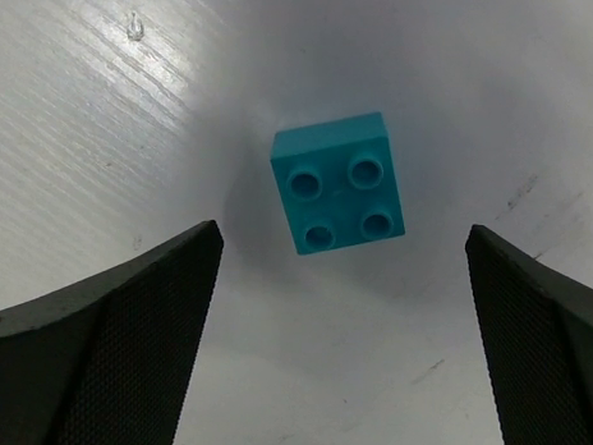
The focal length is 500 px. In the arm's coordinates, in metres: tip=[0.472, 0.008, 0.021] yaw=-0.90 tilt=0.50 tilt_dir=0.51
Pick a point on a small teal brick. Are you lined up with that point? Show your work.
Small teal brick: at (332, 168)
Going straight down, the gripper lands at: (341, 231)
Error right in the image ~ -0.002 m
Error up in the image ~ 0.025 m
Image right, in the arm's axes = (cos(yaw), sin(yaw)) = (cos(-0.90), sin(-0.90)) = (0.622, -0.783)
Image up, in the arm's axes = (-sin(yaw), cos(yaw)) = (0.783, 0.622)
Move = error right * image right + error up * image up = -0.002 * (0.622, -0.783) + 0.025 * (0.783, 0.622) = (0.018, 0.017) m
Goal = tip + move = (0.472, 0.008) + (0.018, 0.017) = (0.490, 0.025) m
Distance to move = sqrt(0.018**2 + 0.017**2) = 0.025 m
Lined up (within 0.02 m)? 0.025 >= 0.02, so no
